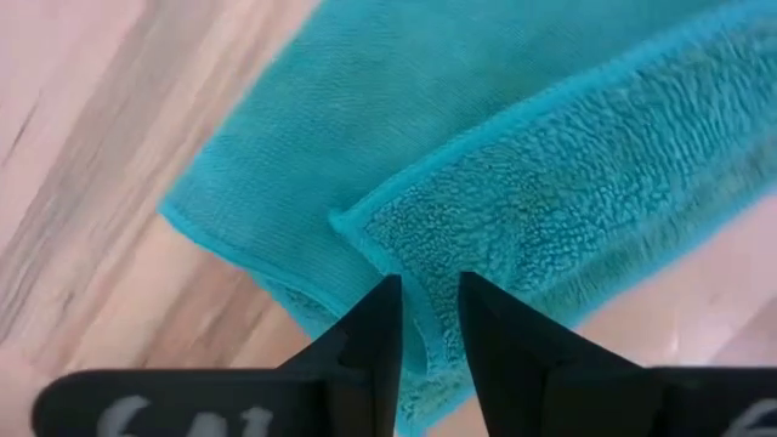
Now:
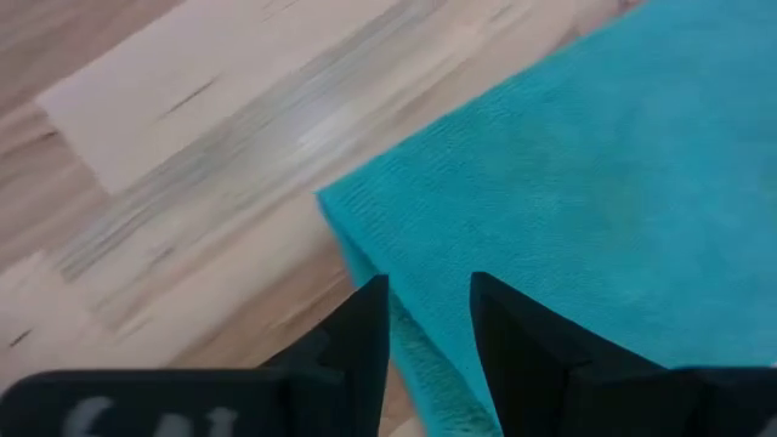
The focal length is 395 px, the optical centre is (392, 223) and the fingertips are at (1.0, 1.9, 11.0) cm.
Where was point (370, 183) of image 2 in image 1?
[201, 178]
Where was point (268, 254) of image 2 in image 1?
[160, 273]
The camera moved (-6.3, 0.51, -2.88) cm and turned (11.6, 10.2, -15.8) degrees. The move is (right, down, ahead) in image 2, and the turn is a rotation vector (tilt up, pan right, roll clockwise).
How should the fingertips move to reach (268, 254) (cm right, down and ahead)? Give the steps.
In image 1: (160, 273)
Lens distortion: small
Corrected for the turn = (160, 273) rotated by (-11.6, -10.2, 15.8) degrees = (25, 281)
Shift in x = 25 - 268 = -243 px
Pixels from centre = 25 - 392 = -367 px
Depth = (focal length × move right - pixels from centre × move ahead) / shift = (395 × (-6.3) - (-367) × (-2.88)) / (-243) = (-2488.5 - 1056.96) / (-243) = -3545.46 / (-243) = 14.6 cm
Right of the camera = (x - centre x) × depth / focal length = (268 - 392) × 14.6 / 395 = -4.6 cm
Down from the camera = (y - centre y) × depth / focal length = (254 - 223) × 14.6 / 395 = 1.1 cm
Offset = (right, down, depth) - fingertips = (-4.6, 1.1, 14.6) - (1.0, 1.9, 11.0) = (-5.6, -0.8, 3.6) cm
Between the fingers? no
